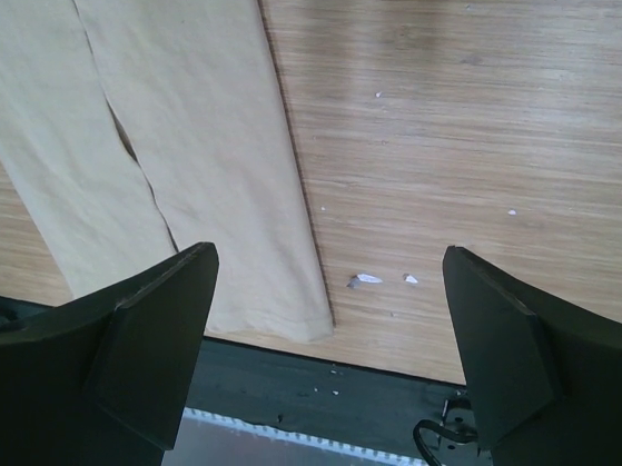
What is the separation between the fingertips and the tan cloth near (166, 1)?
16.9 centimeters.

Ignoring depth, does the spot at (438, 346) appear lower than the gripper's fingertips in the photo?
Yes.

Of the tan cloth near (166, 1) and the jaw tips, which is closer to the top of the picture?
The tan cloth near (166, 1).

